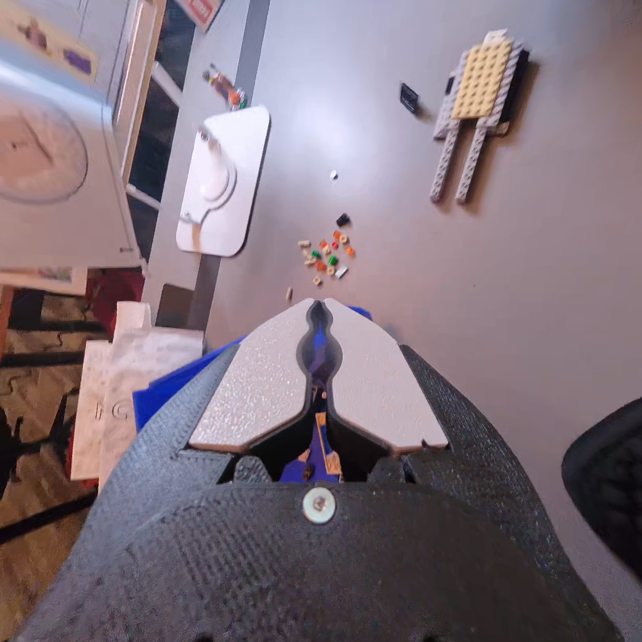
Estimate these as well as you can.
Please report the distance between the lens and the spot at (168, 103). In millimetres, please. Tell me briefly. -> Along the camera's viewing axis, the spot at (168, 103) is 1814 millimetres out.
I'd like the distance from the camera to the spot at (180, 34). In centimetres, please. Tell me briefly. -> Seen from the camera, the spot at (180, 34) lies at a depth of 174.3 centimetres.
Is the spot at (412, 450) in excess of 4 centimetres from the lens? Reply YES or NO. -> YES
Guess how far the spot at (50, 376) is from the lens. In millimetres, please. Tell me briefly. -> The camera is separated from the spot at (50, 376) by 2499 millimetres.
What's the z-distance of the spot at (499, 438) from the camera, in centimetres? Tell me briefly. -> Relative to the camera, the spot at (499, 438) sits at a depth of 6.6 centimetres.
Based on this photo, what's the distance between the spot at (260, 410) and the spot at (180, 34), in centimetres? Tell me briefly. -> As the crow flies, the spot at (260, 410) to the spot at (180, 34) is 266.6 centimetres.
